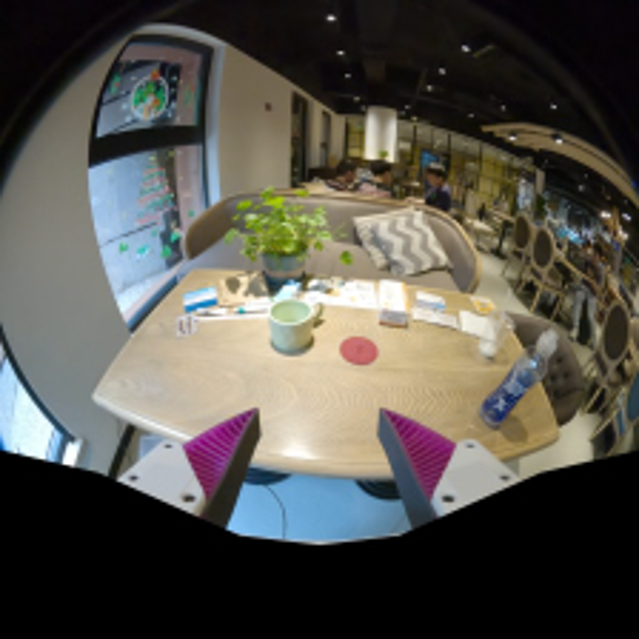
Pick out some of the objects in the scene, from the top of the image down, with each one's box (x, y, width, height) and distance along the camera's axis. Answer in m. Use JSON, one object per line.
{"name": "white pendant lamp", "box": [365, 106, 32, 57], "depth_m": 3.888}
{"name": "green potted plant", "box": [225, 188, 112, 100], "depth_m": 0.659}
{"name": "gray sofa", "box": [180, 194, 299, 100], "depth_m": 1.435}
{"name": "gray zigzag pillow", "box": [371, 211, 80, 66], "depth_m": 1.375}
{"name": "wooden chair", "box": [502, 214, 34, 68], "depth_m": 2.188}
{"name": "white small box", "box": [379, 280, 29, 48], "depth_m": 0.678}
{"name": "white small box", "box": [183, 285, 34, 29], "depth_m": 0.666}
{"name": "white small box", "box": [416, 291, 29, 20], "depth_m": 0.729}
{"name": "light green mug", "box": [268, 300, 54, 54], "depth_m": 0.517}
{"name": "clear plastic cup", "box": [479, 311, 34, 48], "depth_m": 0.516}
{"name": "blue plastic bottle", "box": [479, 328, 80, 100], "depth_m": 0.313}
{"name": "red round coaster", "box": [339, 337, 40, 28], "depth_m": 0.578}

